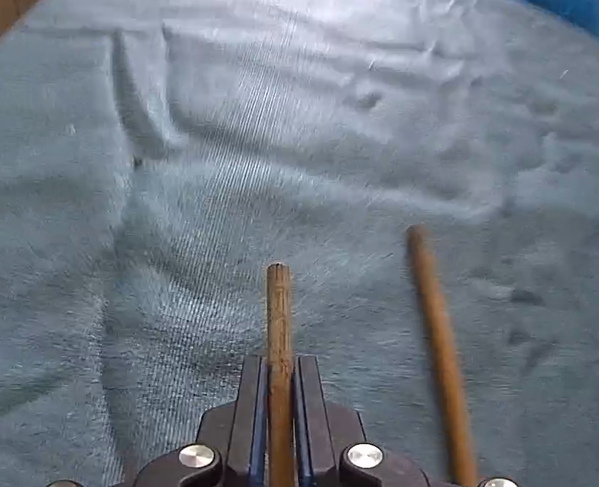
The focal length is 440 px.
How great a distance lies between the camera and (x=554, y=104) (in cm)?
27.2

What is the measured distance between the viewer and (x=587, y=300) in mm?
183

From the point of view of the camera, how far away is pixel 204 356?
0.141 metres

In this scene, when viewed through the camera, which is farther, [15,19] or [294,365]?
[15,19]

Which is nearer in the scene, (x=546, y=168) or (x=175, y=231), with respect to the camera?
(x=175, y=231)

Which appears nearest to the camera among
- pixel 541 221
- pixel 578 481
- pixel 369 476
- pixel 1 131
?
pixel 369 476

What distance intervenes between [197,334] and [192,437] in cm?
3.5

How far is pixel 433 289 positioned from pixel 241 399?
99 millimetres

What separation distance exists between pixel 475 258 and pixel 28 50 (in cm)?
27.6

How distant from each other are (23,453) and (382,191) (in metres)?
0.177

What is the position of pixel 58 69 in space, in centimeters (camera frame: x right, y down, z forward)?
(-13.4, -9.9, 20.7)

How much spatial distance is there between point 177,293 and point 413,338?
0.289 feet

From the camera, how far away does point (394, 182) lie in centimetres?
19.9

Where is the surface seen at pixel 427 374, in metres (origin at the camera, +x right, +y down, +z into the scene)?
(0.047, 0.048, 0.151)

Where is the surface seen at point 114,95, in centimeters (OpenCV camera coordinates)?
(-9.3, -7.6, 20.1)

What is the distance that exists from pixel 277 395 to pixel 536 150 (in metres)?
0.218

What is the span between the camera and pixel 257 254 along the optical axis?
16.6 cm

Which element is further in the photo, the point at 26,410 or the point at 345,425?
the point at 26,410

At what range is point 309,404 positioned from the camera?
3.75 inches

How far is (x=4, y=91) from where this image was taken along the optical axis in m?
0.193

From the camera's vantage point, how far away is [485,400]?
14.9cm

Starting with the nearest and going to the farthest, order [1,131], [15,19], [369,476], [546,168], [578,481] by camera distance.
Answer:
[369,476] < [578,481] < [1,131] < [546,168] < [15,19]

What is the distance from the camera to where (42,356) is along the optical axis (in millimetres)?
129
